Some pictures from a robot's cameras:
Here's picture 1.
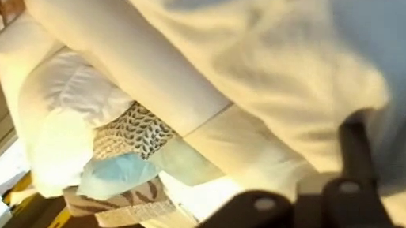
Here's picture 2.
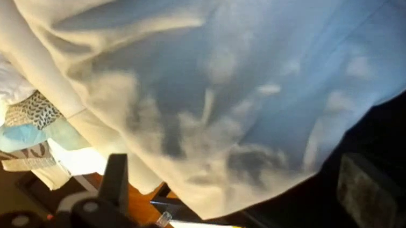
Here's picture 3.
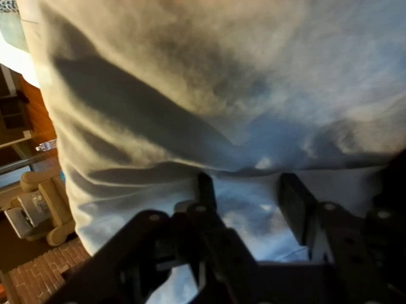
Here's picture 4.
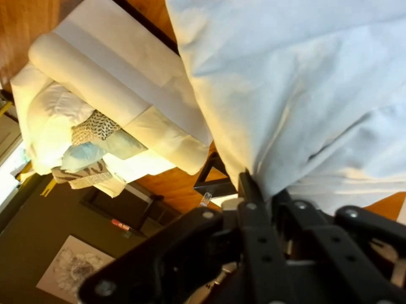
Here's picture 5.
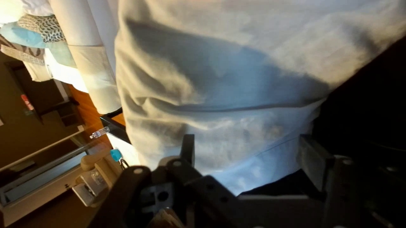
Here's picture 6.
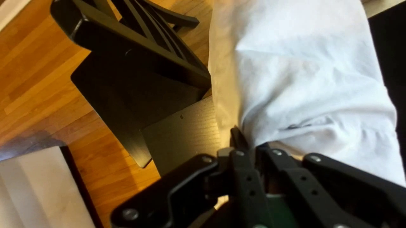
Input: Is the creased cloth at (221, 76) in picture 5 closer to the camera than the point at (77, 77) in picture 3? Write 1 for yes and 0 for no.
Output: 0
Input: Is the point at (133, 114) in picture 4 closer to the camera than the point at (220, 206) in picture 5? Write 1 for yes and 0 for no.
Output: 0
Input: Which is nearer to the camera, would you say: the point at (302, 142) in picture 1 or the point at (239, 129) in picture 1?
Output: point at (302, 142) in picture 1
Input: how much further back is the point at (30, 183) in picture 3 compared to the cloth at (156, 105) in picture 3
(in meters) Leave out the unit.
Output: 4.15
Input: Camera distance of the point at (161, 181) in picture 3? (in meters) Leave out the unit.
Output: 0.15
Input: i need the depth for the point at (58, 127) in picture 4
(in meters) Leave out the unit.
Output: 1.79
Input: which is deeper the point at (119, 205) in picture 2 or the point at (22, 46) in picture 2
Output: point at (22, 46) in picture 2
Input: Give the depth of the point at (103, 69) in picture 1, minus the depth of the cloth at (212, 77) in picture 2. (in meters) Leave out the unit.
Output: 1.58
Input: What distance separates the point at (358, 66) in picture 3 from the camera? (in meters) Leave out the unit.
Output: 0.12
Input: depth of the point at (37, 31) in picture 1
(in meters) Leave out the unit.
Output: 1.85
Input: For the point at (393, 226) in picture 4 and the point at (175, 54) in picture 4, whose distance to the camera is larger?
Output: point at (175, 54) in picture 4
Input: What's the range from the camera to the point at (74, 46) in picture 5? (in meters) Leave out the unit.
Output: 1.46
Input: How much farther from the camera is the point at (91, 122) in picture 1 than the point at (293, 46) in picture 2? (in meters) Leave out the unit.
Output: 1.66
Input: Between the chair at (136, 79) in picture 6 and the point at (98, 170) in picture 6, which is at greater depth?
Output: point at (98, 170) in picture 6
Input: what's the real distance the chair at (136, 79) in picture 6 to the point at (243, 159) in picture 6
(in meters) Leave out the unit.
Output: 0.87
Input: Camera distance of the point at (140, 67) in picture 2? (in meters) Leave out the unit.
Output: 0.18
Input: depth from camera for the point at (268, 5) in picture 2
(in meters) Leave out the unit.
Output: 0.17
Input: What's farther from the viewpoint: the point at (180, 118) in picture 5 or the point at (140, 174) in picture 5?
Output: point at (180, 118) in picture 5
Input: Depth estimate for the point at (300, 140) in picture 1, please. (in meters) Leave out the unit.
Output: 0.17
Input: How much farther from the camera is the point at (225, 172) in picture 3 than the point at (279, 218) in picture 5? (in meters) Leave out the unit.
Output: 0.07
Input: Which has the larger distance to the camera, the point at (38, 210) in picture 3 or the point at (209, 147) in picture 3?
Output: point at (38, 210) in picture 3
